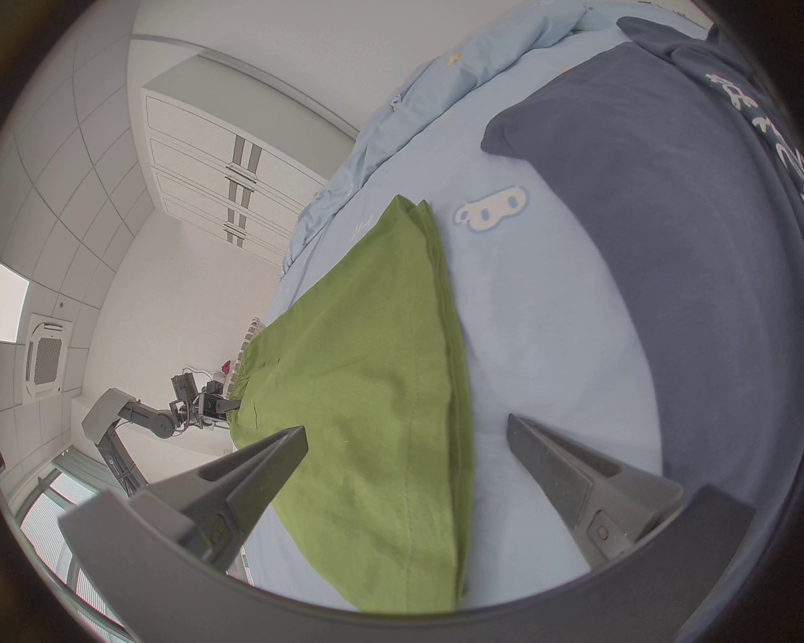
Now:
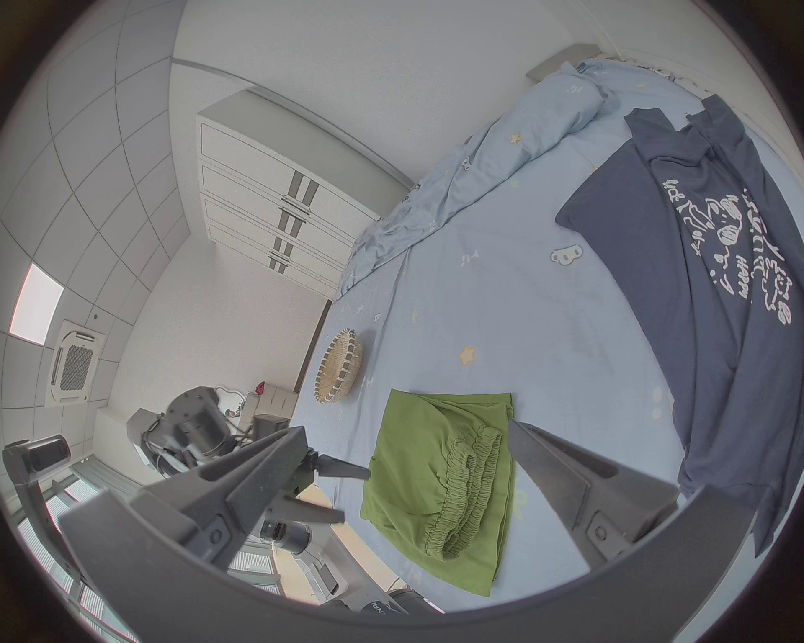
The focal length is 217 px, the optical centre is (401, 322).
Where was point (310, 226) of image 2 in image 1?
[259, 195]
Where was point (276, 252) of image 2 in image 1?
[231, 225]
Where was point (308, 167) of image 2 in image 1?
[250, 131]
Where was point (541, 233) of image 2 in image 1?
[454, 174]
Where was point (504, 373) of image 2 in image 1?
hidden
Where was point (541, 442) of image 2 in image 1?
on the gripper
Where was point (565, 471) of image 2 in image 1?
on the gripper
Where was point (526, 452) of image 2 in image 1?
on the gripper
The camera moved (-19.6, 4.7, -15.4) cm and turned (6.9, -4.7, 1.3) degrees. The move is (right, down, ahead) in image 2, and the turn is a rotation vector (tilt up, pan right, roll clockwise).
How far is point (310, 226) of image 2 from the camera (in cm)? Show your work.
Match in image 1: (259, 195)
Lens distortion: too large to triangulate
Depth ≈ 158.8 cm
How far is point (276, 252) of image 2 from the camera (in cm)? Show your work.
Match in image 1: (231, 225)
Lens distortion: too large to triangulate
Depth ≈ 200.2 cm
